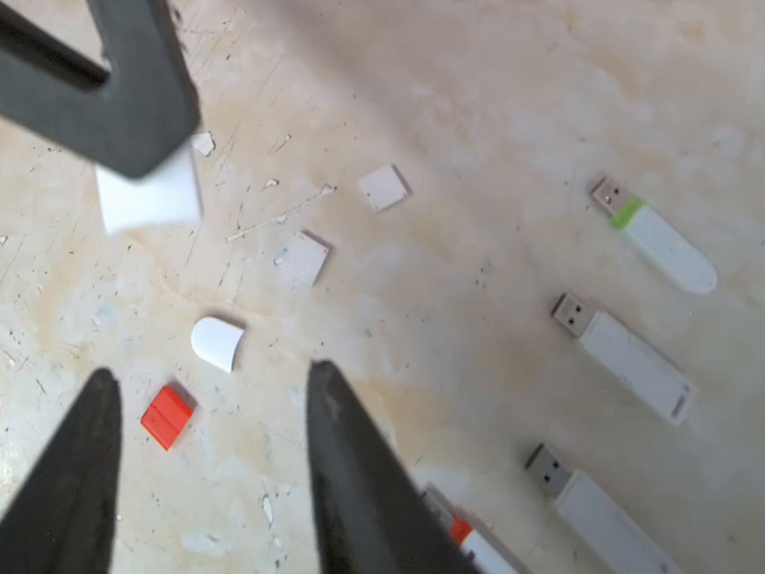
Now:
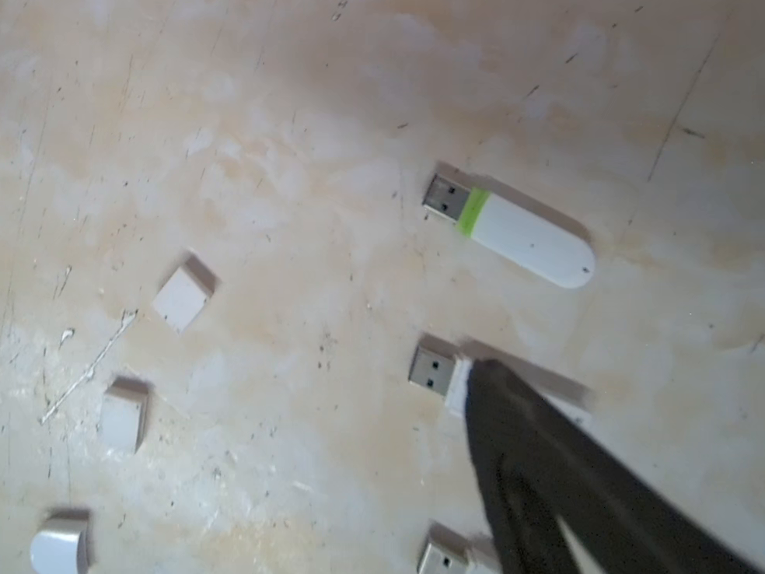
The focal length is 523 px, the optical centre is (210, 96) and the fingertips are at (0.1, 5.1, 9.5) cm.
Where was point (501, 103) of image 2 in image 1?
[660, 153]
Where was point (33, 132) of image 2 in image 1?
[290, 34]
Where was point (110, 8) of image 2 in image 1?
out of view
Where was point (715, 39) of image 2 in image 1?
out of view
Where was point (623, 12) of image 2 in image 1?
[759, 128]
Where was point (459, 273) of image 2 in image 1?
[605, 256]
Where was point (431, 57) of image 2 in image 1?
[613, 103]
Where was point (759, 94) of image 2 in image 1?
out of view
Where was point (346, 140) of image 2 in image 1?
[536, 132]
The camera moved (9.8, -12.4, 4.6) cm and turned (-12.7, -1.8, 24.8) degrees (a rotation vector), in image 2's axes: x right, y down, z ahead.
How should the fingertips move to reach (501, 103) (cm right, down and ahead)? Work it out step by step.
Match in image 1: (660, 153)
Lens distortion: small
Corrected for the turn = (660, 153) rotated by (12.7, 1.8, -24.8) degrees = (665, -173)
Parallax in y = -173 - 103 = -276 px
Pixels from centre = -173 - 96 = -269 px
Depth = (focal length * move down - pixels from centre * move ahead) / parallax = (523 * (-12.4) - (-269) * 4.6) / (-276) = (-6485.2 - (-1237.4)) / (-276) = -5247.8 / (-276) = 19.0 cm
Right of the camera = (x - centre x) * depth / focal length = (501 - 210) * 19.0 / 523 = 10.6 cm
Down from the camera = (y - centre y) * depth / focal length = (103 - 96) * 19.0 / 523 = 0.3 cm
Offset = (right, down, depth) - fingertips = (10.6, 0.3, 19.0) - (0.1, 5.1, 9.5) = (10.5, -4.8, 9.5) cm
Between the fingers? no
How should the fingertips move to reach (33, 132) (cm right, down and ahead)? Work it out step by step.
Match in image 1: (290, 34)
Lens distortion: small
Corrected for the turn = (290, 34) rotated by (12.7, 1.8, -24.8) degrees = (250, -120)
Parallax in y = -120 - 132 = -252 px
Pixels from centre = -120 - 96 = -216 px
Depth = (focal length * move down - pixels from centre * move ahead) / parallax = (523 * (-12.4) - (-216) * 4.6) / (-252) = (-6485.2 - (-993.6)) / (-252) = -5491.6 / (-252) = 21.8 cm
Right of the camera = (x - centre x) * depth / focal length = (33 - 210) * 21.8 / 523 = -7.4 cm
Down from the camera = (y - centre y) * depth / focal length = (132 - 96) * 21.8 / 523 = 1.5 cm
Offset = (right, down, depth) - fingertips = (-7.4, 1.5, 21.8) - (0.1, 5.1, 9.5) = (-7.5, -3.6, 12.3) cm
Between the fingers? no
